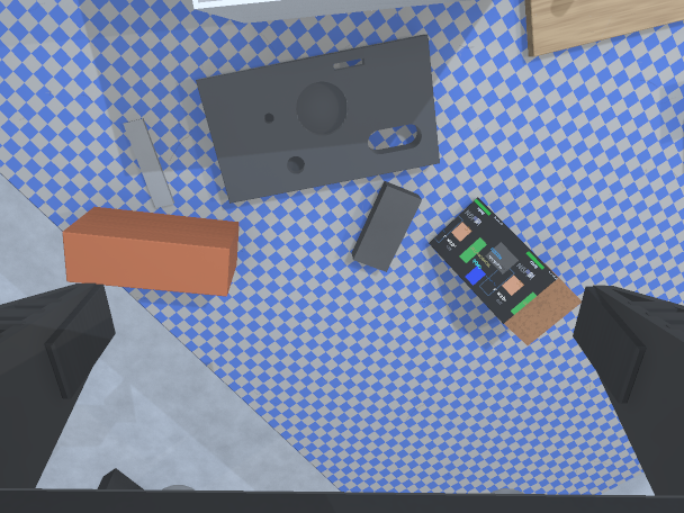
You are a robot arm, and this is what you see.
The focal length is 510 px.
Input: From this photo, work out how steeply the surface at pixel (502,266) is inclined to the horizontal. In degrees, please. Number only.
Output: 36
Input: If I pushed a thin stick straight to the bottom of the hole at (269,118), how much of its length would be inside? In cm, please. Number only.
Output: 0.7
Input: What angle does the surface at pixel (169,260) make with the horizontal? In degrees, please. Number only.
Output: 0
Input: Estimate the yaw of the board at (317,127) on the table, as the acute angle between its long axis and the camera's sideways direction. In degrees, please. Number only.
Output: 10
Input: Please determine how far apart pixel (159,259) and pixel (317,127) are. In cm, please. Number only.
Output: 14.6
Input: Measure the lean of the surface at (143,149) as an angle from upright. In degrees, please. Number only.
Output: 90
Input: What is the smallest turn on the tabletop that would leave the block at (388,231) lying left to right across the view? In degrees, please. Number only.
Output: 67
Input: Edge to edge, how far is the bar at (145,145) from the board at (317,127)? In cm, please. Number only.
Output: 4.5
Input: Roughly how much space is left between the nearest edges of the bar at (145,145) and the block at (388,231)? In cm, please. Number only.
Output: 14.6
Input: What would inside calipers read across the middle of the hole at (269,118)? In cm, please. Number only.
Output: 0.7
